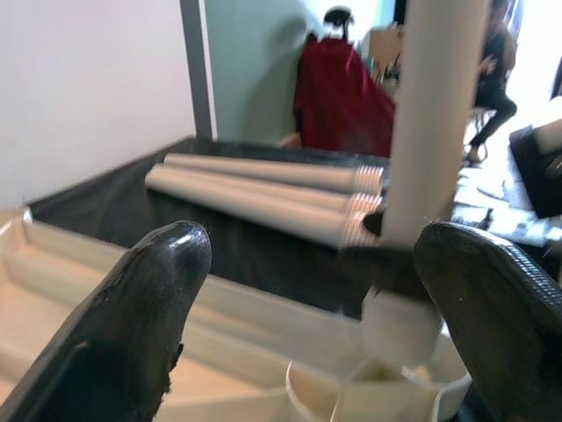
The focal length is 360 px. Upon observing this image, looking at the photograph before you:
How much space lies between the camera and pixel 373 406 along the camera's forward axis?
0.227 metres

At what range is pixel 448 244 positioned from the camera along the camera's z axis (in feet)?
0.285

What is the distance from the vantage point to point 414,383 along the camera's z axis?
0.225 meters

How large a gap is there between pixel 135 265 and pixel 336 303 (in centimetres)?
30.4

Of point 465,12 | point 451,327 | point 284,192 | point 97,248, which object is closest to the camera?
point 451,327

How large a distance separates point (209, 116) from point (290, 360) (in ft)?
2.671

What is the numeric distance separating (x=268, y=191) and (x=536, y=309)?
456 millimetres

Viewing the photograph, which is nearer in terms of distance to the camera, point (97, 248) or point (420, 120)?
point (420, 120)

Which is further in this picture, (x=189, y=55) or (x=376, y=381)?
(x=189, y=55)

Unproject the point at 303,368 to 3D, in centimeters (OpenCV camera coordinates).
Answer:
(1.1, 11.2, 25.7)

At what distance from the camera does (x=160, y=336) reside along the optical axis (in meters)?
0.071

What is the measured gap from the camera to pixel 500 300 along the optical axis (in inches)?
2.68

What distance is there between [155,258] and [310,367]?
0.743 ft

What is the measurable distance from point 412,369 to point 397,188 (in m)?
0.126

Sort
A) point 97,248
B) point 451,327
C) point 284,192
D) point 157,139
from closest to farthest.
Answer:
point 451,327, point 97,248, point 284,192, point 157,139

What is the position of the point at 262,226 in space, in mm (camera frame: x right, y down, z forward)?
(-37, 16, 497)

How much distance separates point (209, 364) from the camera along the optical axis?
0.891 feet

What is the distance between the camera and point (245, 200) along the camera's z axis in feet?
1.661

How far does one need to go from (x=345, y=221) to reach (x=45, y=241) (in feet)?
1.219

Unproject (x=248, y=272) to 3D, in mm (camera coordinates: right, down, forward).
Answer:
(-47, 66, 408)

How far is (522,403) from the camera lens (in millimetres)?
64

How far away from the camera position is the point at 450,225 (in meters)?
0.091
